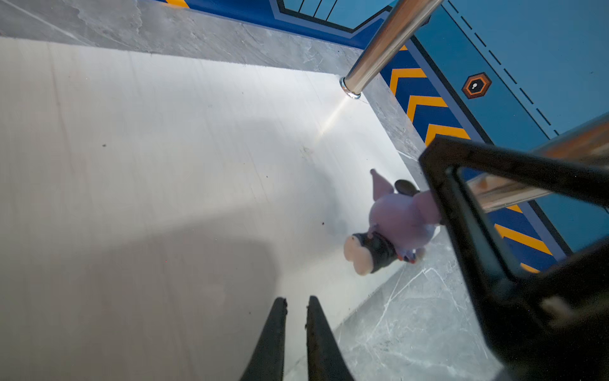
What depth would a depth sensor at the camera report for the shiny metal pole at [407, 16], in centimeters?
19.4 centimetres
